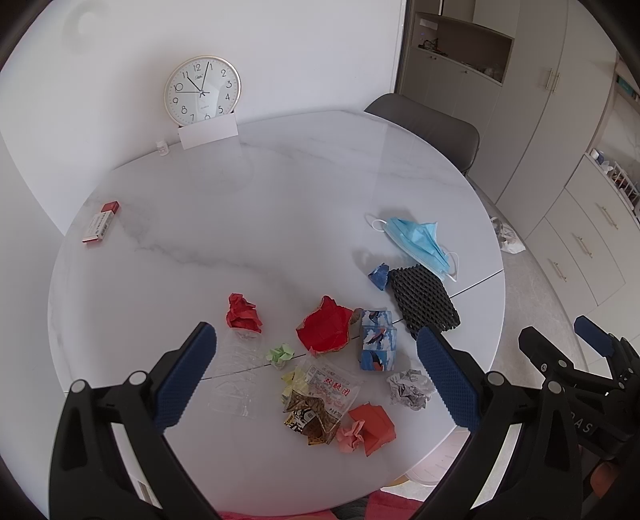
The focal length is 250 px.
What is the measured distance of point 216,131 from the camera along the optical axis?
668mm

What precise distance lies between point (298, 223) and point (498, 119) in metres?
1.938

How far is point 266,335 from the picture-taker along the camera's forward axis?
36.2cm

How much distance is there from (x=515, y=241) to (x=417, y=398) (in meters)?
1.742

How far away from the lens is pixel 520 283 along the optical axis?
1.265 m

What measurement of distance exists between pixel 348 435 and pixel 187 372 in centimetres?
27.1

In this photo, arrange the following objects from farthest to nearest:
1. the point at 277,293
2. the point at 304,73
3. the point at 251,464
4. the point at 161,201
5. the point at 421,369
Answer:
the point at 304,73, the point at 161,201, the point at 277,293, the point at 421,369, the point at 251,464

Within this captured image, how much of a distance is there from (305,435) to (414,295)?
0.907 ft

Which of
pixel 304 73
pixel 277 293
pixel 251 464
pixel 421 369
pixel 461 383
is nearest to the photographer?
pixel 461 383

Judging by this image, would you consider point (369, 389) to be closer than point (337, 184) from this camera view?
Yes

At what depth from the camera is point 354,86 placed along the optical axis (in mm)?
775

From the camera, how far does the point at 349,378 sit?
0.326 m

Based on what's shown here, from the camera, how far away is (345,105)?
845 millimetres

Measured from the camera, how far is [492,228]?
0.503m

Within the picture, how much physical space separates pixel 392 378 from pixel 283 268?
0.839 feet

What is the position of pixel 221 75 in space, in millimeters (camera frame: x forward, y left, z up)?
(565, 296, 577)

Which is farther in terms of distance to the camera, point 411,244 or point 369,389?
point 411,244

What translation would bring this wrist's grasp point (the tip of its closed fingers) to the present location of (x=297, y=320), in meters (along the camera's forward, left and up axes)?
(0.246, 0.028, -0.058)

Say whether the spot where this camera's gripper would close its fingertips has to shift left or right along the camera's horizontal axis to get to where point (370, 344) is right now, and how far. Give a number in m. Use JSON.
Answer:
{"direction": "right", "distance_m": 0.075}

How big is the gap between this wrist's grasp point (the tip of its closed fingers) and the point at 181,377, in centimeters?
7.5

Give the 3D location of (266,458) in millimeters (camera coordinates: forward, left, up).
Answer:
(255, 68, -273)

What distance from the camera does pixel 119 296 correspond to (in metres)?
0.381

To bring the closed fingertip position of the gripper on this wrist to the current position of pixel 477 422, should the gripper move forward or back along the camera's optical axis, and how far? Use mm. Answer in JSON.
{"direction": "back", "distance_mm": 77}

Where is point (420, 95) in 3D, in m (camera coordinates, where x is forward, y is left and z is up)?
(1.988, -1.090, 1.725)

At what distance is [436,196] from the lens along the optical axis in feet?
1.813

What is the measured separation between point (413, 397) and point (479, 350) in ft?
0.499

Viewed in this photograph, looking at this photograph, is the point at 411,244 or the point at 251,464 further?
the point at 411,244
